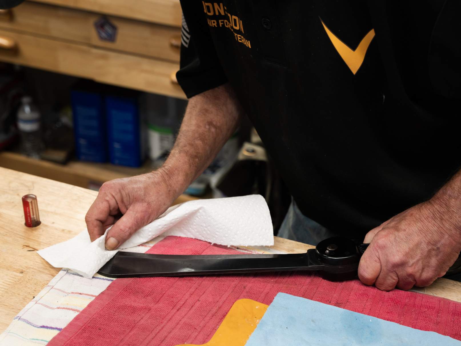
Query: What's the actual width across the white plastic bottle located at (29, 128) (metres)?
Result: It's about 0.054 m across.
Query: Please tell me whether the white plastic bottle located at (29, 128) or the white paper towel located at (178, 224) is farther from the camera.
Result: The white plastic bottle is the farther one.
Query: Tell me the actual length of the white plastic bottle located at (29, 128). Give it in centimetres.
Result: That's around 16.2 cm.
